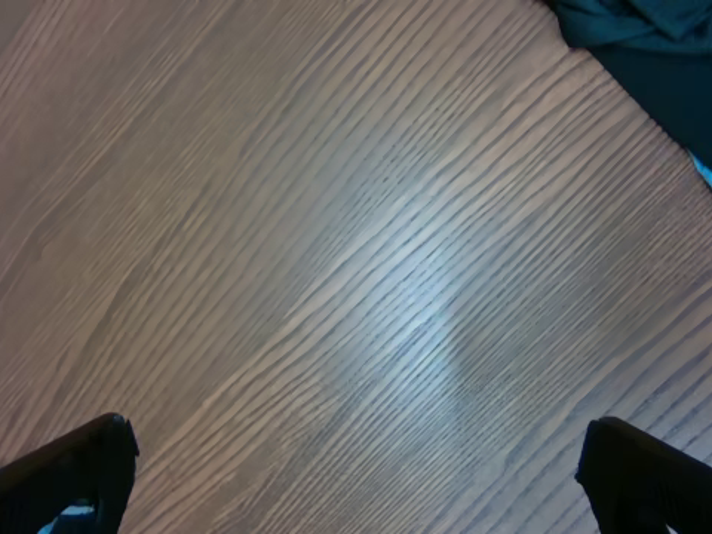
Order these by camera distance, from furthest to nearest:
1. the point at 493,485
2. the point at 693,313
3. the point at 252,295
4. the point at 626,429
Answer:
the point at 252,295 > the point at 493,485 > the point at 693,313 > the point at 626,429

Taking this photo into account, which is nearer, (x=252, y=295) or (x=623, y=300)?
(x=623, y=300)

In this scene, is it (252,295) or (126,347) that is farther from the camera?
(126,347)

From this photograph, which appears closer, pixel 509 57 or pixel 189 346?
pixel 509 57

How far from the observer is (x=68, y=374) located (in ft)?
1.326

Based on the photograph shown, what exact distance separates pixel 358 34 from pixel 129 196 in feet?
0.731

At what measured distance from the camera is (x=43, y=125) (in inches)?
16.79

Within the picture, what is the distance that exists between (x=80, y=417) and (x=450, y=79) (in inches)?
15.50

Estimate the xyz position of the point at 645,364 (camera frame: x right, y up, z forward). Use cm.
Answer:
(17.0, -5.7, 28.0)

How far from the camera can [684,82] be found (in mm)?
267

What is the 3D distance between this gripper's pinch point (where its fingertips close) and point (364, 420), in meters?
0.244

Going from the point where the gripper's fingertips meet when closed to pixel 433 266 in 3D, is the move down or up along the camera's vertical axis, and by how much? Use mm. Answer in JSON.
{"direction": "up", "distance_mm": 35}

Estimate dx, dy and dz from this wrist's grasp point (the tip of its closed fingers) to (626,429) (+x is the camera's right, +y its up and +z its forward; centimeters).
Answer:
(4.7, 0.6, -1.2)

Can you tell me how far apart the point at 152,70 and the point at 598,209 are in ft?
1.169

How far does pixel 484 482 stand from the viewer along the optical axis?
304 millimetres

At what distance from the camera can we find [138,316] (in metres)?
0.387

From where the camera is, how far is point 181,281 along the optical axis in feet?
1.235

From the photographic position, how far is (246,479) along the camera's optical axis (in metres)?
0.352

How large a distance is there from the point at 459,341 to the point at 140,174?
0.285 meters

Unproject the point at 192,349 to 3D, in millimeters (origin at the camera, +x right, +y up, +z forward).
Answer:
(-126, -63, 371)

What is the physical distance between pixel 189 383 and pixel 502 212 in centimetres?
26.2

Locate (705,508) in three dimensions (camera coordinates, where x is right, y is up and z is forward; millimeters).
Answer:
(46, -32, 63)

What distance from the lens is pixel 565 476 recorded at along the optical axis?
0.952 ft

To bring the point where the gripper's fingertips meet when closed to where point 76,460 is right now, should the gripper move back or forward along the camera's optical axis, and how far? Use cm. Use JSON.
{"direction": "back", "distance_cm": 1.8}

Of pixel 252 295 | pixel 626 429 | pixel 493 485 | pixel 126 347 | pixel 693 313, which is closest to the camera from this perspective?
pixel 626 429

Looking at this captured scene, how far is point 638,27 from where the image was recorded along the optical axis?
0.270 meters

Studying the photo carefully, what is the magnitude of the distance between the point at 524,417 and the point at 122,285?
0.320 meters
